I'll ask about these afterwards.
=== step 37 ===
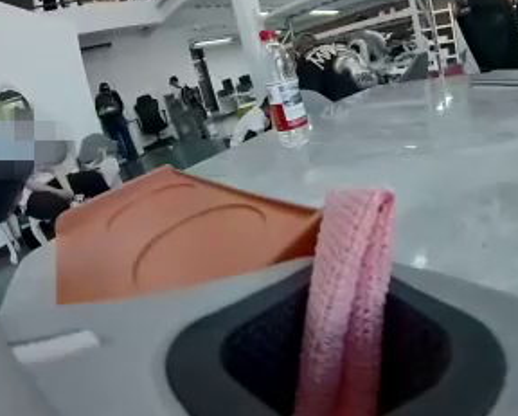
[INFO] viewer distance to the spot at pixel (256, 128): 2.44 metres
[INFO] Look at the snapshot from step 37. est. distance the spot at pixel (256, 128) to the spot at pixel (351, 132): 2.04 metres
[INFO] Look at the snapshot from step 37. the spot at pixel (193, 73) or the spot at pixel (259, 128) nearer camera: The spot at pixel (259, 128)
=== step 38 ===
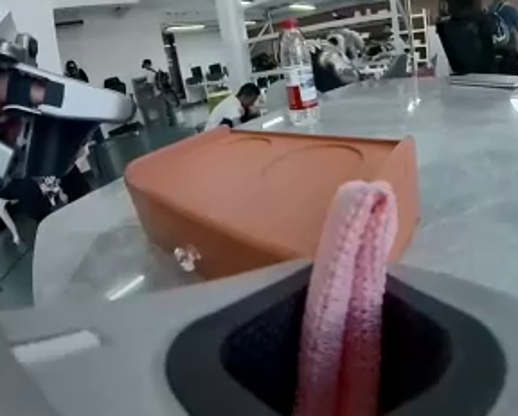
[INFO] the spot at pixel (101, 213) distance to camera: 0.40 metres
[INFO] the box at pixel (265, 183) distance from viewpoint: 0.20 metres
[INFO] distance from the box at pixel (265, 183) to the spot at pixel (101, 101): 0.15 metres
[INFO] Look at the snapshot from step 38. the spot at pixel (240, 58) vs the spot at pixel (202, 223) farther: The spot at pixel (240, 58)
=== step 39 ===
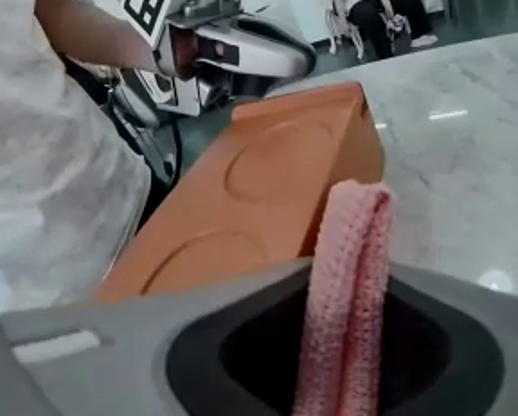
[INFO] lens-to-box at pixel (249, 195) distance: 0.17 metres
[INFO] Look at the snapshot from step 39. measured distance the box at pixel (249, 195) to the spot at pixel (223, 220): 0.02 metres
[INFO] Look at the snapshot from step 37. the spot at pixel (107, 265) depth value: 0.18 metres
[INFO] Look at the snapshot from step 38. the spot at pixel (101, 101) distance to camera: 0.22 metres
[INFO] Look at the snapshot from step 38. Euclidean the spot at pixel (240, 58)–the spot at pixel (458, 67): 2.66 metres
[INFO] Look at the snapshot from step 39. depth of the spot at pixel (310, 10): 2.77 metres
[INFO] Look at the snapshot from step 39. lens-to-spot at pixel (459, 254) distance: 0.14 metres
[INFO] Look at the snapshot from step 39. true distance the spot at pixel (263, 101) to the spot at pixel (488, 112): 0.22 metres
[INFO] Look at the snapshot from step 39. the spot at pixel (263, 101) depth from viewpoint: 0.24 metres
